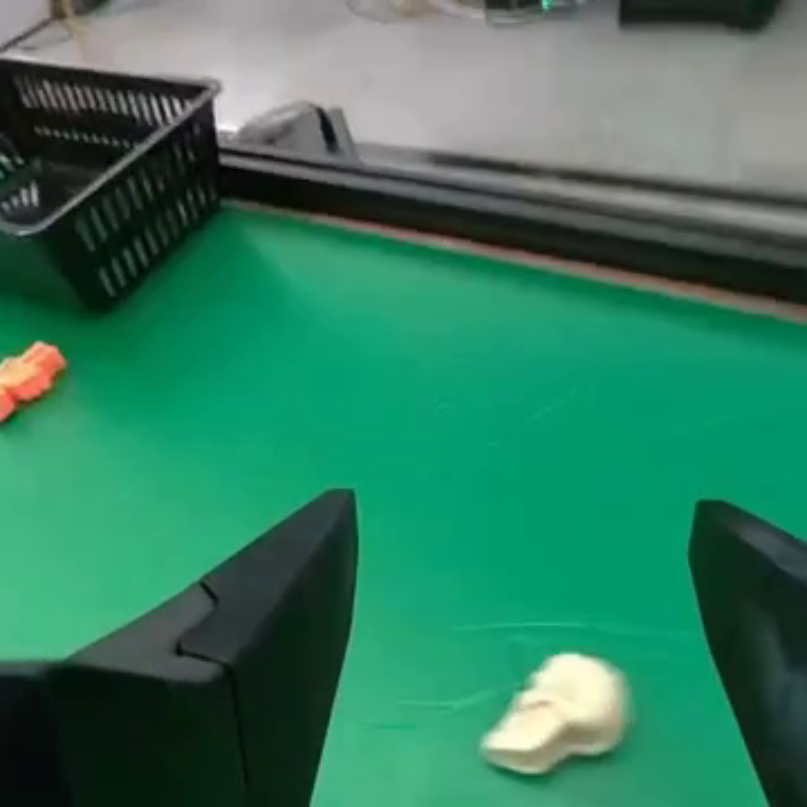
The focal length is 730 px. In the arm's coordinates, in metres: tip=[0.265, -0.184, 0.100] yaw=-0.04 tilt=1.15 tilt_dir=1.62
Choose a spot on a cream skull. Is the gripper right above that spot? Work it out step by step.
Cream skull: at (559, 716)
Going straight down, the gripper lands at: (567, 722)
Offset right in the picture ≈ -0.002 m
Offset up in the picture ≈ 0.002 m
Picture right, in the arm's axes = (cos(yaw), sin(yaw)) = (cos(-0.04), sin(-0.04)) = (0.999, -0.040)
Picture up, in the arm's axes = (-sin(yaw), cos(yaw)) = (0.040, 0.999)
Move = offset right × picture right + offset up × picture up = -0.002 × (0.999, -0.040) + 0.002 × (0.040, 0.999) = (-0.002, 0.002) m
Goal = tip + move = (0.265, -0.184) + (-0.002, 0.002) = (0.263, -0.182) m
Distance to move = √((-0.002)² + 0.002²) = 0.003 m
Lined up (within 0.02 m)? 0.003 < 0.02, so yes
